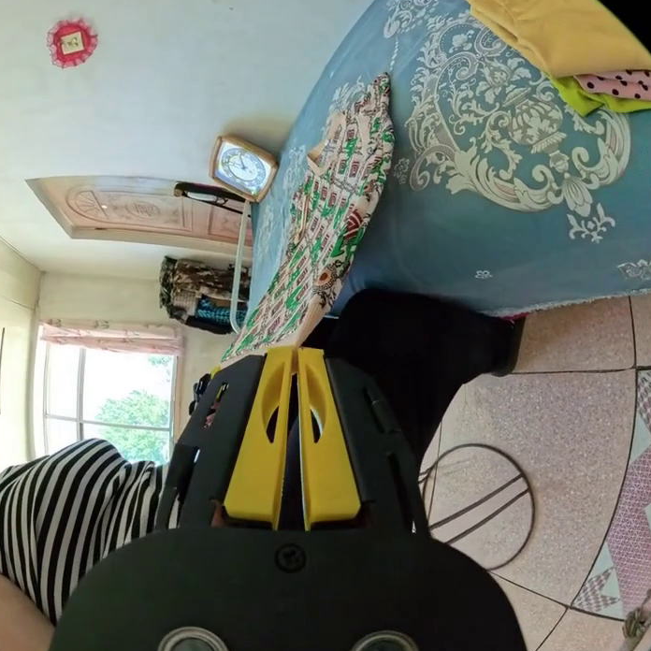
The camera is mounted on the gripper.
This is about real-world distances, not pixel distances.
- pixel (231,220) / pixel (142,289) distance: 7 feet
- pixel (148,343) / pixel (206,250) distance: 5 feet
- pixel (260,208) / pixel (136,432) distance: 12 feet
